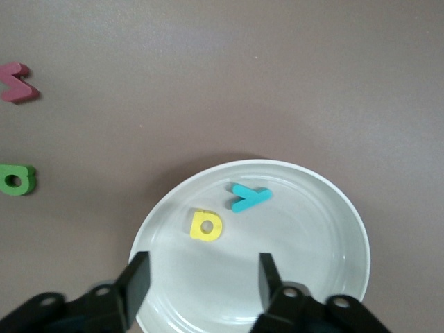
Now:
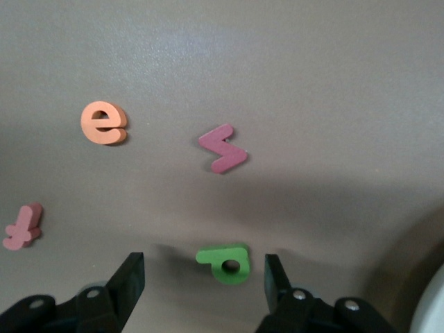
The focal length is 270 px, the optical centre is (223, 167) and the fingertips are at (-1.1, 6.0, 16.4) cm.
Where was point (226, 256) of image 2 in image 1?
[9, 171]
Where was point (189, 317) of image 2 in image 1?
out of view
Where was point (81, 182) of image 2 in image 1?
out of view
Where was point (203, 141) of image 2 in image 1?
out of view
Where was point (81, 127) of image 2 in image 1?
out of view
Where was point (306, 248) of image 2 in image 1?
[83, 175]
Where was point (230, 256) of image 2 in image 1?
[13, 171]
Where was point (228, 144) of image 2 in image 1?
[18, 80]
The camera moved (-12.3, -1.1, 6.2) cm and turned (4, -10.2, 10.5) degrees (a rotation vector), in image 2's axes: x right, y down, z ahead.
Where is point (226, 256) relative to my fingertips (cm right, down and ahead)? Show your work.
In image 1: (9, 171)
Lens distortion: small
With the camera's turn undone = (9, 171) rotated by (-4, 10.2, -10.5) degrees = (82, 219)
Parallax in x = 82 - 226 = -144 px
Pixels from centre = 82 - 223 = -141 px
Depth = (focal length × move right - pixels from centre × move ahead) / parallax = (270 × (-12.3) - (-141) × 6.2) / (-144) = (-3321 - (-874.2)) / (-144) = -2446.8 / (-144) = 17.0 cm
Right of the camera = (x - centre x) × depth / focal length = (226 - 223) × 17.0 / 270 = 0.2 cm
Down from the camera = (y - centre y) × depth / focal length = (256 - 167) × 17.0 / 270 = 5.6 cm
Offset = (right, down, depth) - fingertips = (0.2, 5.6, 17.0) - (-1.1, 6.0, 16.4) = (1.3, -0.4, 0.6) cm
Between the fingers? maybe
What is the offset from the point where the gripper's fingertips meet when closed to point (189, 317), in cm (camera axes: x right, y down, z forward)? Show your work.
In image 1: out of view, so can't triangulate
Estimated depth ≈ 18.2 cm
Right of the camera = (x - centre x) × depth / focal length = (189 - 223) × 18.2 / 270 = -2.3 cm
Down from the camera = (y - centre y) × depth / focal length = (317 - 167) × 18.2 / 270 = 10.1 cm
Offset = (right, down, depth) - fingertips = (-2.3, 10.1, 18.2) - (-1.1, 6.0, 16.4) = (-1.2, 4.1, 1.8) cm
Between the fingers? no
